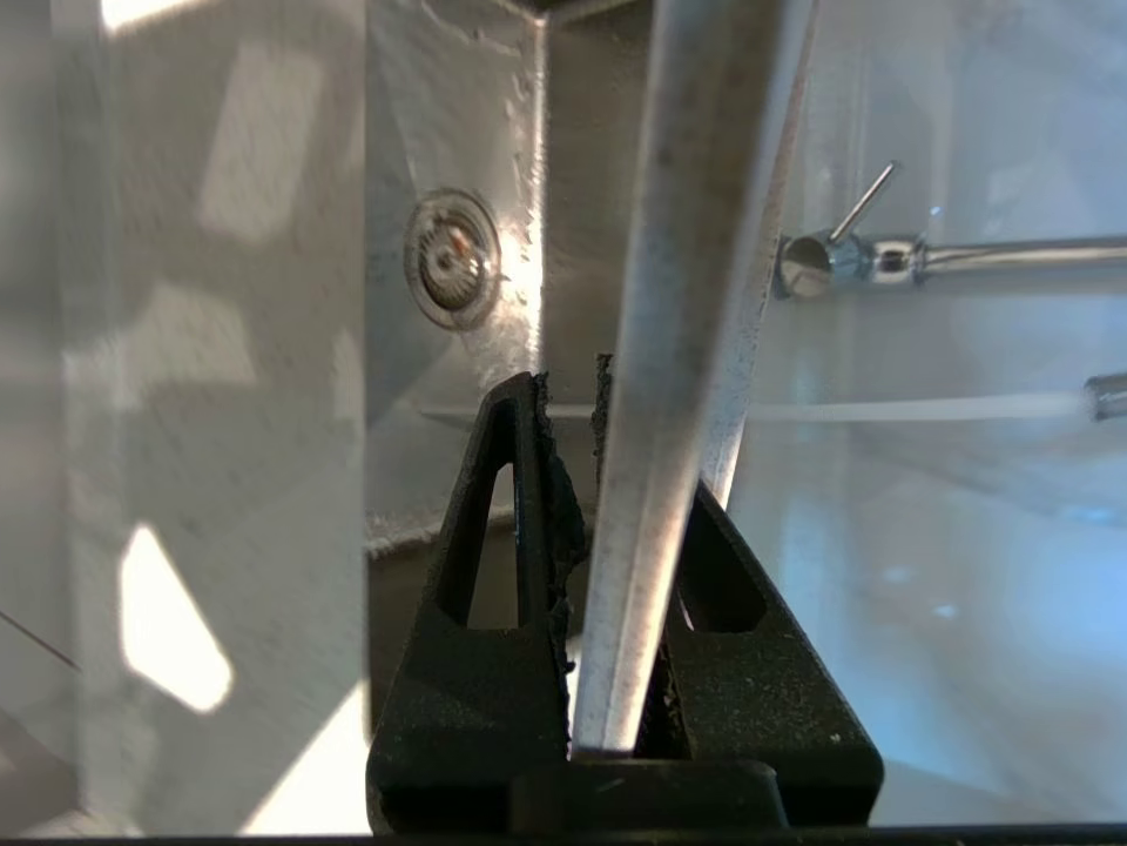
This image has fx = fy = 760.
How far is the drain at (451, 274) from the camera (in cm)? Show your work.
Actual size ≈ 11.5 cm
Endpoints: (451, 189), (451, 328)
Apparent size = 328 - 189 = 139 px
Distance from the camera = focal length × actual size / apparent size = 760 × 11.5 / 139 = 62.9 cm
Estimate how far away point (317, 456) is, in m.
0.284
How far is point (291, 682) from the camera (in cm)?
28.1
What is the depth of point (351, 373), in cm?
29.2
